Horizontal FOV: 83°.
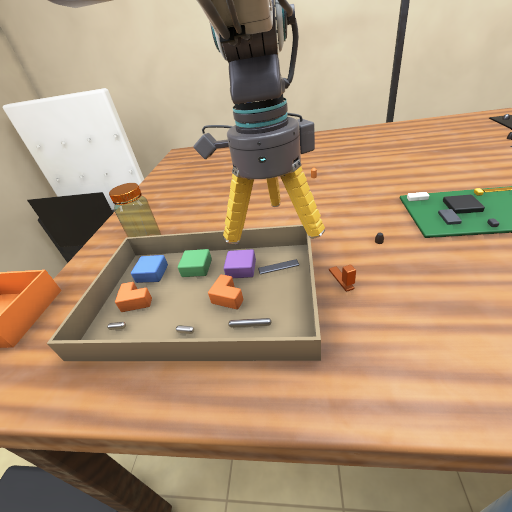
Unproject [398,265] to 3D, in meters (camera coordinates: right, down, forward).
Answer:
(0.243, 0.016, 0.496)

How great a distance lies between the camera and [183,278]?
0.551 m

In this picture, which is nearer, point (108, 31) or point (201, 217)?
point (201, 217)

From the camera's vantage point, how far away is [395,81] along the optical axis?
1.320 m

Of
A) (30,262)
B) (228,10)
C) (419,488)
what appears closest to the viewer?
(228,10)

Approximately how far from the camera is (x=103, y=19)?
5.252 feet

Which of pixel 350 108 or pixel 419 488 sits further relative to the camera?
pixel 350 108

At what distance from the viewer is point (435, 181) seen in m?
0.701

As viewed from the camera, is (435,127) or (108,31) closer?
(435,127)

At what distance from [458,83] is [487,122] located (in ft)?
3.150

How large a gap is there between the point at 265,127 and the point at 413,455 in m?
0.378

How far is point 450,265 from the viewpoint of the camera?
47.8 cm

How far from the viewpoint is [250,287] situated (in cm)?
50.5

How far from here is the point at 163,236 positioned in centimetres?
59.6

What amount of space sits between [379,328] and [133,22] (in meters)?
2.015

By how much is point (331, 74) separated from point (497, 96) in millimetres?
962

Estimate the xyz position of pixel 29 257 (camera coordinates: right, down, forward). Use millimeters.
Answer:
(-1369, 9, 1755)

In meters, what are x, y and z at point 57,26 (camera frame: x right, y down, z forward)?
(-1.120, -1.295, 1.639)

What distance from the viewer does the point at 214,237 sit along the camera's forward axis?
1.923 ft

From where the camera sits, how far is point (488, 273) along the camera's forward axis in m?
0.454

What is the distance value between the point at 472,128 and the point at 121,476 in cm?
138.9

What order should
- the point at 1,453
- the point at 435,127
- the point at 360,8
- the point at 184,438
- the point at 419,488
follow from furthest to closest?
the point at 360,8
the point at 1,453
the point at 435,127
the point at 419,488
the point at 184,438

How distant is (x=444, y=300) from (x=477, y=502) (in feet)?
2.690
